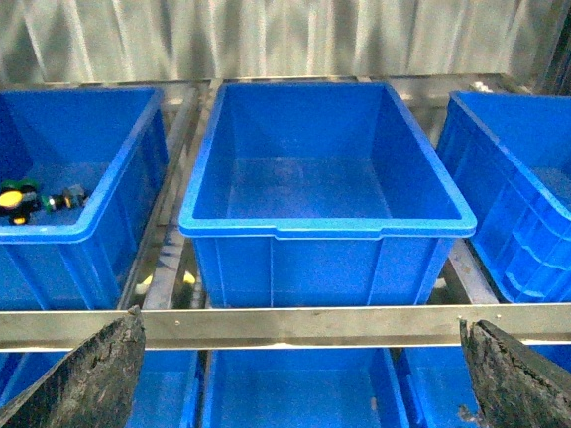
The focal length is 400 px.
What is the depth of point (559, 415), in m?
0.07
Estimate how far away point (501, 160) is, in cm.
57.3
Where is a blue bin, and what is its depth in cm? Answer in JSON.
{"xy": [322, 200], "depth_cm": 75.4}
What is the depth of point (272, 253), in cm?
46.2
